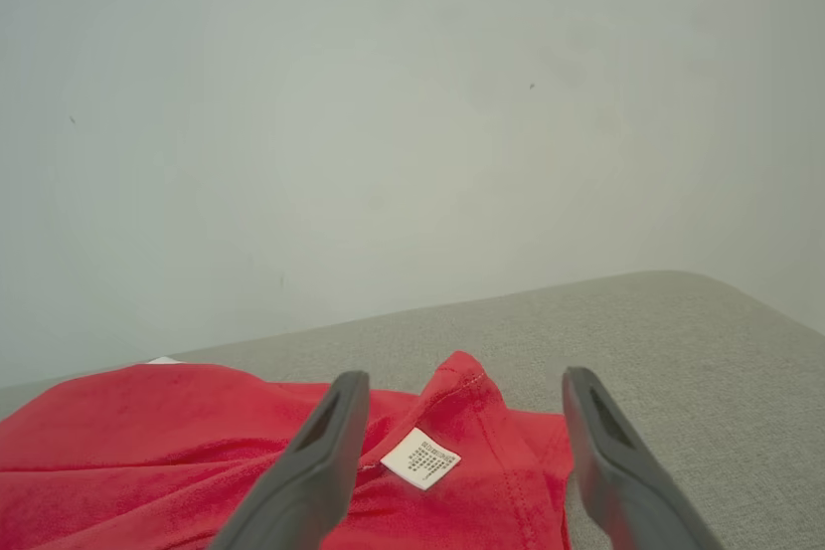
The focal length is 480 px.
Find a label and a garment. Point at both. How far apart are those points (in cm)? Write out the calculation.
Label: at (420, 458), depth ≈ 24.1 cm
Garment: at (94, 472), depth ≈ 24.4 cm
Difference in the image plane ≈ 16.9 cm
Depth difference = 24.4 - 24.1 = 0.3 cm
Distance = √(difference in the image plane² + depth difference²) = √(16.9² + 0.3²) = 16.9 cm
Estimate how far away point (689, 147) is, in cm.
65.6
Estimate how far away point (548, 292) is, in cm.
49.1
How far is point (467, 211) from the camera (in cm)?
65.5
